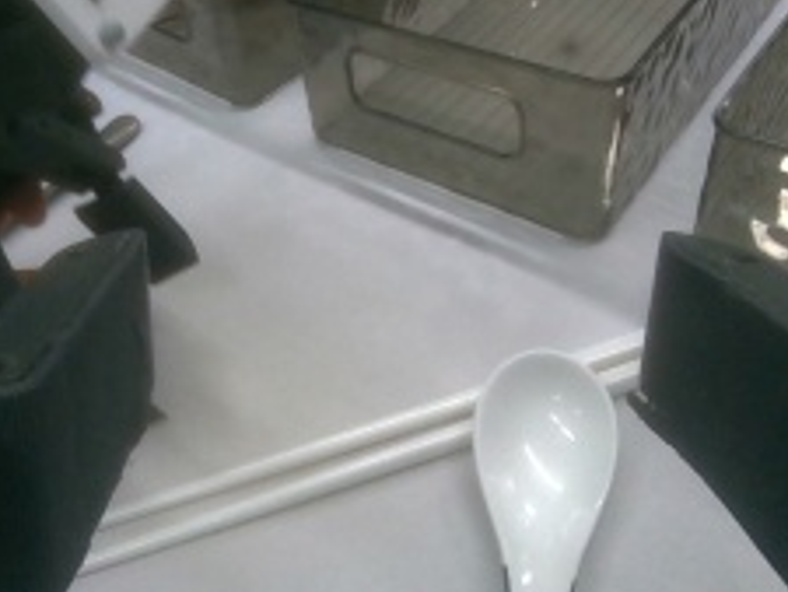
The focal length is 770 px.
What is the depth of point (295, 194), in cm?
35.3
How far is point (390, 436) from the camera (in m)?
0.255
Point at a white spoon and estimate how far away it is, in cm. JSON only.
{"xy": [544, 411], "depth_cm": 23.8}
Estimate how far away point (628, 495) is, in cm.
22.8
